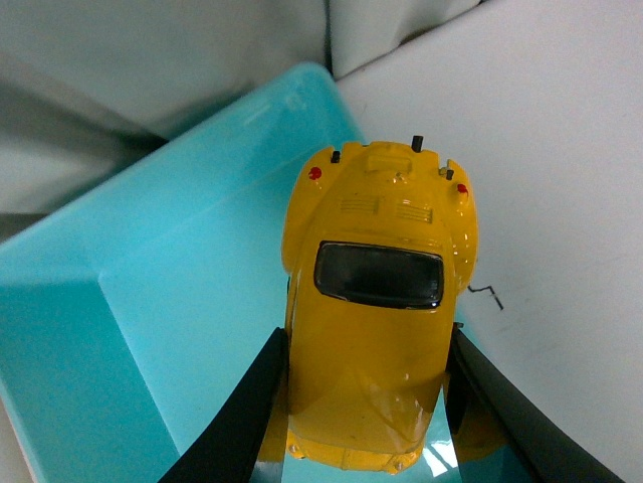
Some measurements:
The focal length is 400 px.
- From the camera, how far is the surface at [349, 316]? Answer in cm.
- 8.1 cm
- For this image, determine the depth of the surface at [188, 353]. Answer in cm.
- 31.3 cm
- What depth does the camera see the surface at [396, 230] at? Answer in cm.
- 8.1 cm
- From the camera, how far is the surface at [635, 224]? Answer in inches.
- 10.9 in
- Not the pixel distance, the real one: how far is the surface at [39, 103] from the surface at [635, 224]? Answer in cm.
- 36.3 cm
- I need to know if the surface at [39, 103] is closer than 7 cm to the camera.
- no
